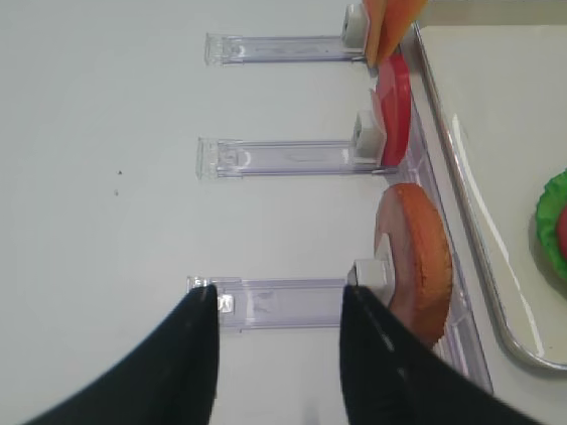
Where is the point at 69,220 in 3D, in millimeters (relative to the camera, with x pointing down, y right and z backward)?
(5, -159, -367)

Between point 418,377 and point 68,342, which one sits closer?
point 418,377

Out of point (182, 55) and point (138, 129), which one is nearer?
point (138, 129)

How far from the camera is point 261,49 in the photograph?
1.566 ft

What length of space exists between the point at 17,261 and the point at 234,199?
15.8 cm

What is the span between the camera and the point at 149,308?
330mm

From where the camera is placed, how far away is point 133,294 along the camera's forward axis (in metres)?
0.335

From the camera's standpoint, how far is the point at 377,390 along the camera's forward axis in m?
0.086

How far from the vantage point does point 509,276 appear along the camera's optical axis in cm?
34.7

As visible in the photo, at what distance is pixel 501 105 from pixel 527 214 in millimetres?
114

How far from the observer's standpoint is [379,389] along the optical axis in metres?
0.085

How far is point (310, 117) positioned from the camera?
42.8 centimetres

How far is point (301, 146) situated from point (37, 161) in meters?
0.214

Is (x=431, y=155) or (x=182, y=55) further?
(x=182, y=55)

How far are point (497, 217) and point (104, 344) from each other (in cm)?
29.0

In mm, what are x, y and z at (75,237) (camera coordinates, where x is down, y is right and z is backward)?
(18, -151, -359)

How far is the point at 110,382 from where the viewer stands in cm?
7.7

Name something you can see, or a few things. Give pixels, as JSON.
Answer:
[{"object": "clear plastic rack", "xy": [285, 302]}]
